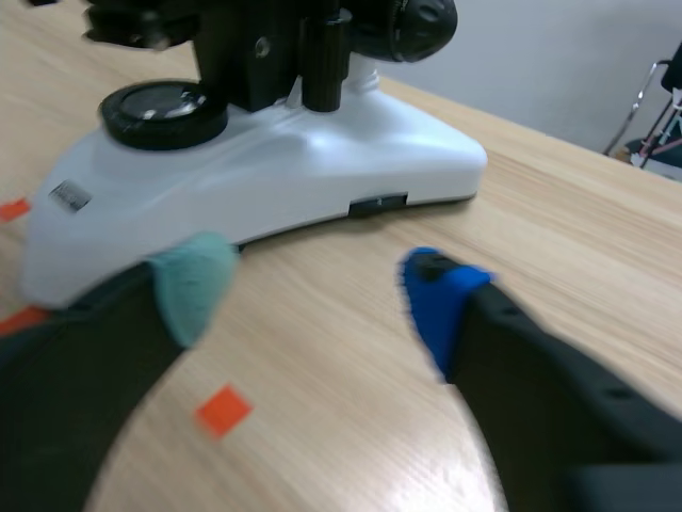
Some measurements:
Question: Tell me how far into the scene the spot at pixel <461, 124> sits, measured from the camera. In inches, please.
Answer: Depth: 16.3 in.

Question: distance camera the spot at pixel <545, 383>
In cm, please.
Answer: It's about 8.1 cm away.

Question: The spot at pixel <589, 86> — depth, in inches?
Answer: 42.2 in, roughly.

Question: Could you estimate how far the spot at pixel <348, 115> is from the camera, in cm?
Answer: Maybe 27.8 cm.

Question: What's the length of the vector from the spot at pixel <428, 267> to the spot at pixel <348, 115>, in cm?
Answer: Best guess: 18.8 cm.

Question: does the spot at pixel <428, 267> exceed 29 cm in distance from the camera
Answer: No.

